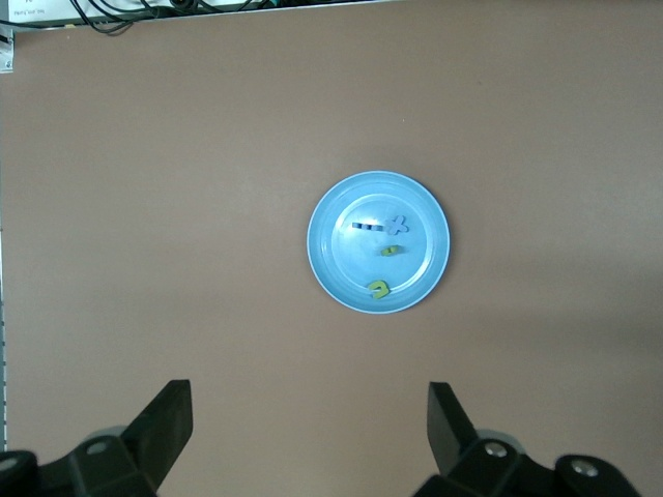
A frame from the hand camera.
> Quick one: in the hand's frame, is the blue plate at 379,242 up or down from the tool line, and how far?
The gripper should go 4.0 centimeters up.
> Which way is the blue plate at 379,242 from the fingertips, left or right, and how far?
From here, 7.4 centimeters right.
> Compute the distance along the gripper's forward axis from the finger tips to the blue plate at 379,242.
I'd say 41.8 centimeters.
